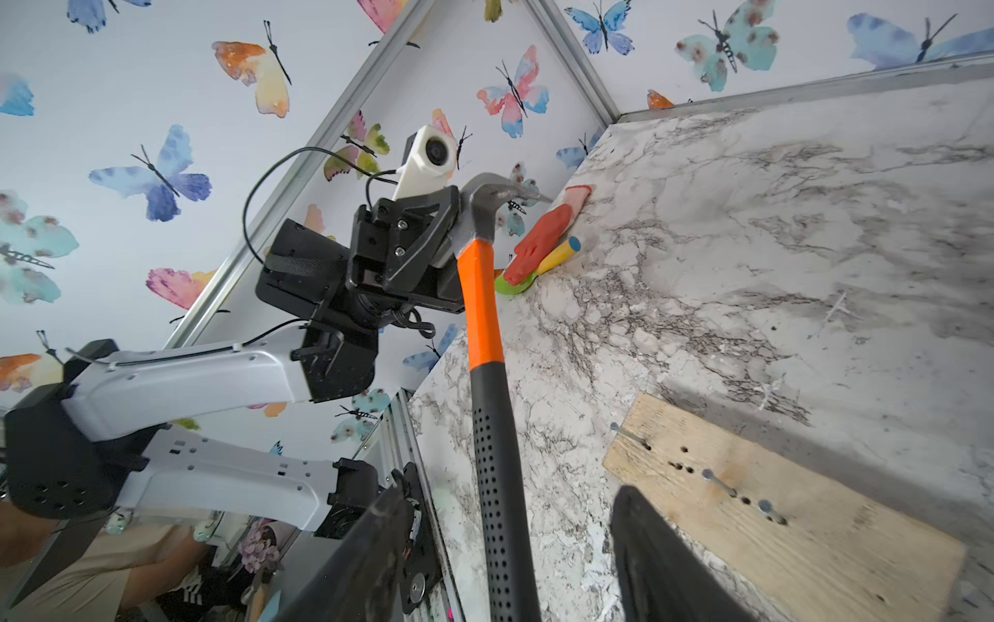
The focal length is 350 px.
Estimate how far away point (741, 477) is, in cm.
25.4
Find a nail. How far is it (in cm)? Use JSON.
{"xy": [709, 474], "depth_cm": 26.8}
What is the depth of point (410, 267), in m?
0.22
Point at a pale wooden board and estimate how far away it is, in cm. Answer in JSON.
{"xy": [854, 562], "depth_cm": 20.0}
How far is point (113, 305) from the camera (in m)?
0.56
